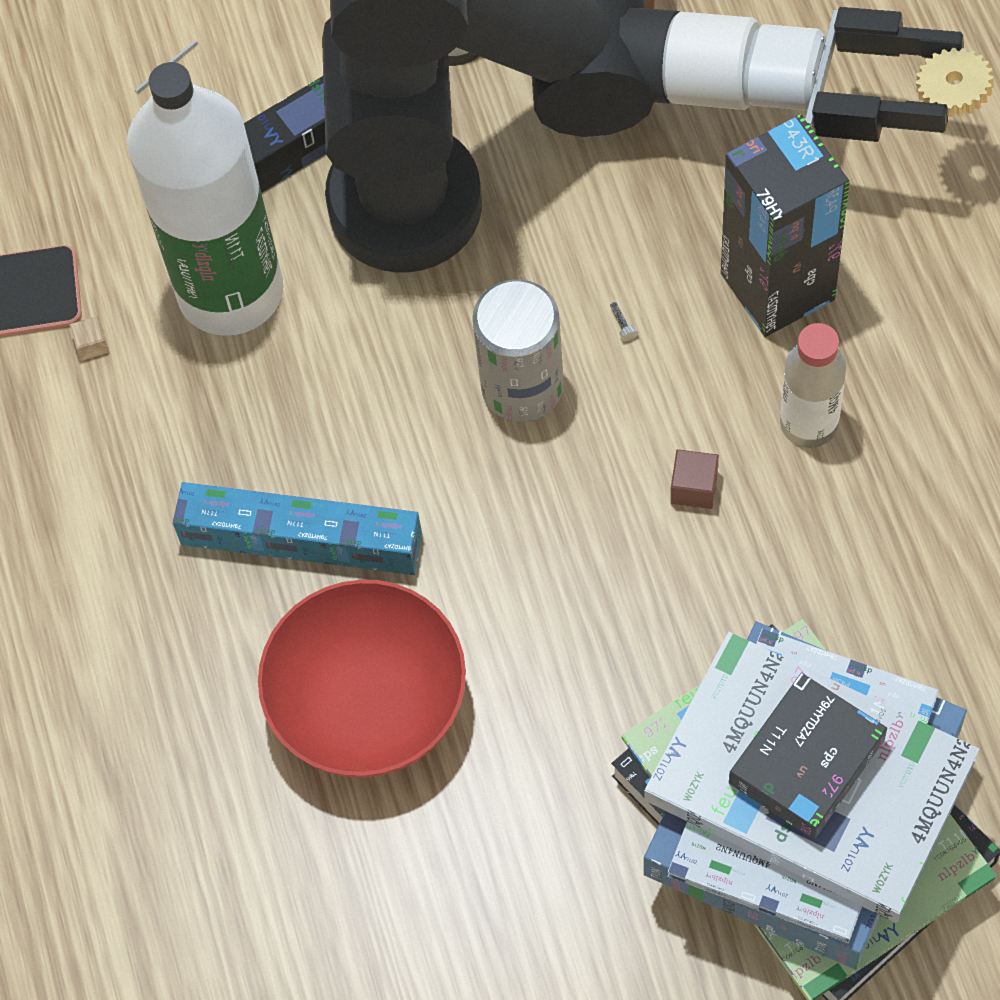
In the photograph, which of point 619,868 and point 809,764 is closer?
point 809,764

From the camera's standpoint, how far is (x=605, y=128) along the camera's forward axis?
2.276 meters

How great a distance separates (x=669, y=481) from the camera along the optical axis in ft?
7.198

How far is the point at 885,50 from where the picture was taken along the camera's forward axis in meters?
2.217

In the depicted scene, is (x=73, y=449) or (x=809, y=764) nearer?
(x=809, y=764)

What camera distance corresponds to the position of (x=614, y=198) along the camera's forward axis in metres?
2.300

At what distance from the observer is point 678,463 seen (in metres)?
2.163

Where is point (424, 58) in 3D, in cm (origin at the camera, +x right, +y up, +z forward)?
(-5.4, 31.7, 201.4)

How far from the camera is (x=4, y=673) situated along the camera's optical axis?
7.074 ft

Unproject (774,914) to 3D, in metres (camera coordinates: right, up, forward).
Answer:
(0.192, -0.290, 1.960)

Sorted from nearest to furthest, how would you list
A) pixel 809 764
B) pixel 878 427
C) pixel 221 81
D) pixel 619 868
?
pixel 809 764, pixel 619 868, pixel 878 427, pixel 221 81

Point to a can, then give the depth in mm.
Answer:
(518, 350), 2111 mm

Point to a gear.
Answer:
(955, 69)

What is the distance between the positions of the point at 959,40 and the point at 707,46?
0.643 feet

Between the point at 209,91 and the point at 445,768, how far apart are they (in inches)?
20.99

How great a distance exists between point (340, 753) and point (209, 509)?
0.217 meters

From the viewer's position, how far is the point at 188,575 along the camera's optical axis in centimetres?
218.2

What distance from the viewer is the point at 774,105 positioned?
2.210 meters

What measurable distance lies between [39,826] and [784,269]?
70.6cm
